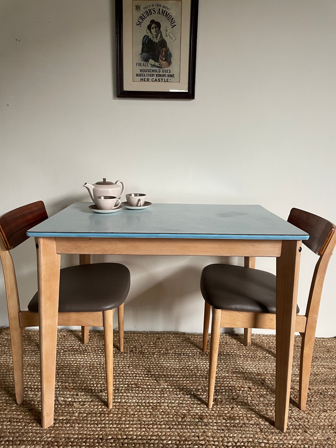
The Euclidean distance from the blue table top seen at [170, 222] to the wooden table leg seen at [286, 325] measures two feet.
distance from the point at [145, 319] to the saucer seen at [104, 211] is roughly three feet
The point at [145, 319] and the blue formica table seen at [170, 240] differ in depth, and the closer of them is the blue formica table seen at [170, 240].
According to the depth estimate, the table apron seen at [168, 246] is five feet from the camera.
